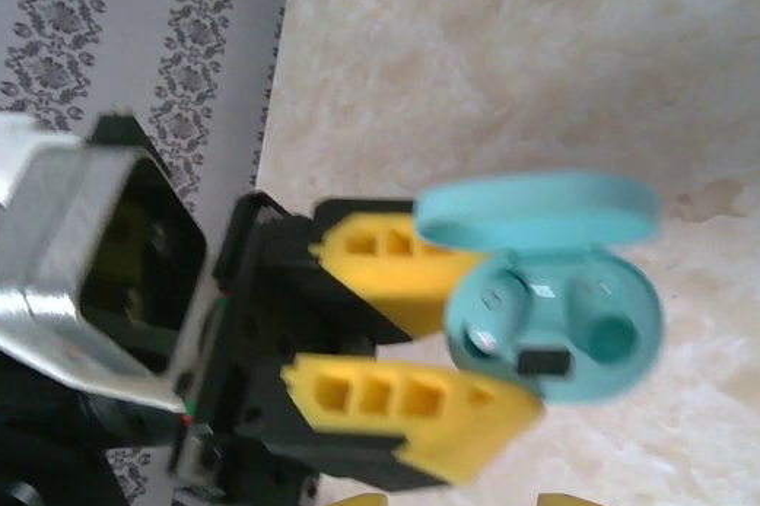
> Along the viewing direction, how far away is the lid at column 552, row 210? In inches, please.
4.9
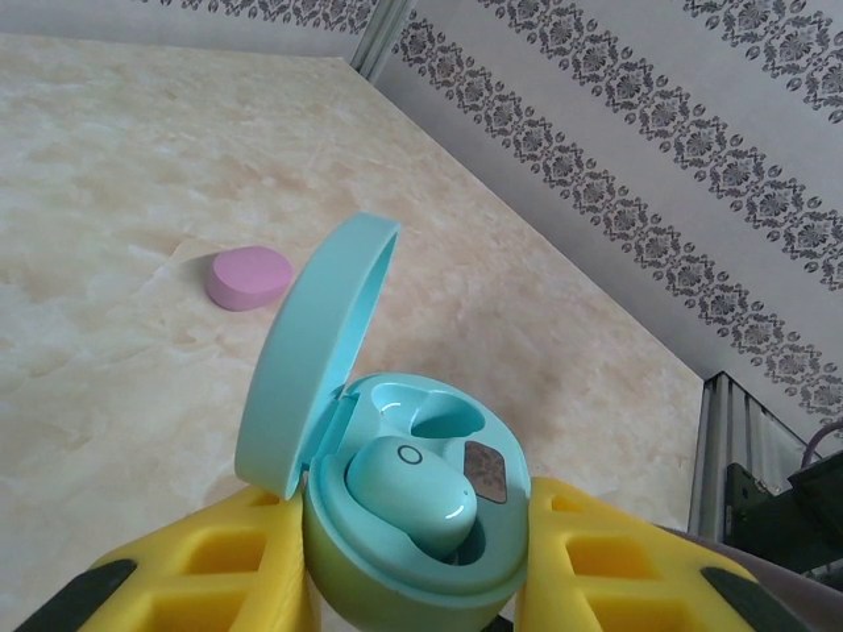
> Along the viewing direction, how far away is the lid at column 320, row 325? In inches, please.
2.8
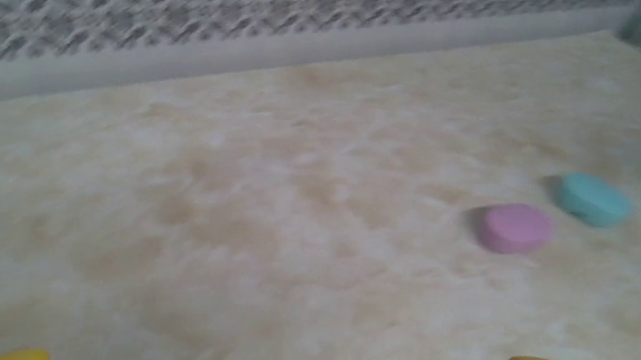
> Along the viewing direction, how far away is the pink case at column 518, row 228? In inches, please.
14.8
